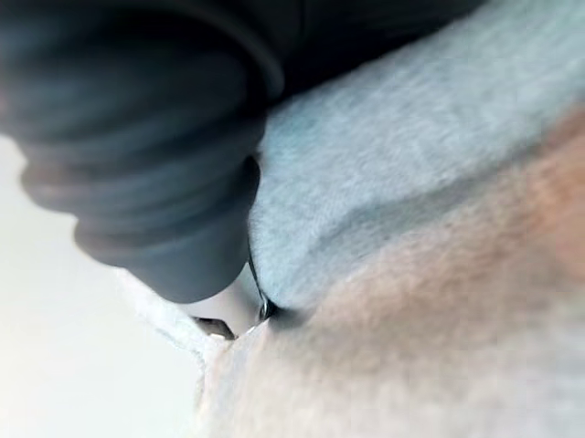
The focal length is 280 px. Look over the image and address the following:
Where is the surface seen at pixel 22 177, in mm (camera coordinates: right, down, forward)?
(-68, -14, 72)

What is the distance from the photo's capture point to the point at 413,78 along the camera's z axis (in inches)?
3.20

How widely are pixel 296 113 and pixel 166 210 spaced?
5.2cm

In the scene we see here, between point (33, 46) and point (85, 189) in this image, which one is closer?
point (33, 46)

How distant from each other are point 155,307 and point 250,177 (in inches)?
4.72

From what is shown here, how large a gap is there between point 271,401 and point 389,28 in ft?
0.405

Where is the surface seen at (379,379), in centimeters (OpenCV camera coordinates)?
(2.5, 4.0, 7.5)

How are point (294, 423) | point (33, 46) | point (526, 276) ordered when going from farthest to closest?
point (294, 423) > point (526, 276) > point (33, 46)

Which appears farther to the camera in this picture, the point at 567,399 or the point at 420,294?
the point at 420,294

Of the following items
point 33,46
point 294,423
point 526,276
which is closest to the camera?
point 33,46

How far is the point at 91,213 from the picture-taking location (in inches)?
3.26

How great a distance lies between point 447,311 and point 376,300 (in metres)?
0.023

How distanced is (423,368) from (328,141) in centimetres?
7.0

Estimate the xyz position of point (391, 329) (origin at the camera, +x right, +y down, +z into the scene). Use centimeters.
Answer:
(3.1, 2.9, 8.2)

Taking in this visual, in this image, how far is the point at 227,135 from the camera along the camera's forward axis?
0.221 feet

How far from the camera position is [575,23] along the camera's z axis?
7.3 centimetres

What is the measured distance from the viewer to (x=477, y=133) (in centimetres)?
8.3

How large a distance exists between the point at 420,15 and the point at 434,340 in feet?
0.279

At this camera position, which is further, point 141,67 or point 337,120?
point 337,120

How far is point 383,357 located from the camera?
3.07 inches

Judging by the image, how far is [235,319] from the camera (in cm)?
12.5

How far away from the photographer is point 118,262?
8.7 centimetres

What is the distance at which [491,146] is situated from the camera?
0.083 metres
